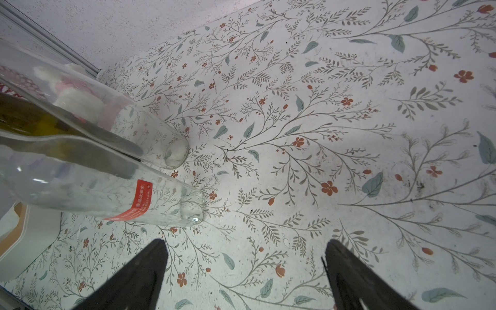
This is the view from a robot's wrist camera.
The Euclidean distance from the gripper fingertips to the red label is 15.8 cm.
